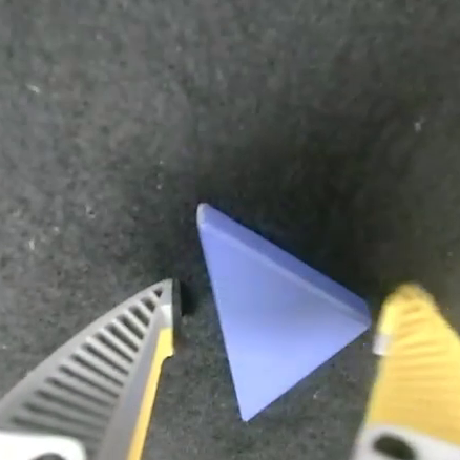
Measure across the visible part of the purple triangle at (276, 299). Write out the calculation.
Physical size ≈ 2.8 cm
Endpoints: (217, 313), (340, 285)
Apparent size = √((340 - 217)² + (313 - 285)²) = 126 px
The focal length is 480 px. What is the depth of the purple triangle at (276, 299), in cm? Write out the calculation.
Distance from the camera = focal length × physical size / apparent size = 480 × 2.8 / 126 = 10.7 cm
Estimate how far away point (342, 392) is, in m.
0.13
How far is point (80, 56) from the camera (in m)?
0.08
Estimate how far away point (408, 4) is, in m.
0.08
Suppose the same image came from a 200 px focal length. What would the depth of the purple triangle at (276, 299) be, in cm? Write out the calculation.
Distance from the camera = focal length × physical size / apparent size = 200 × 2.8 / 126 = 4.4 cm
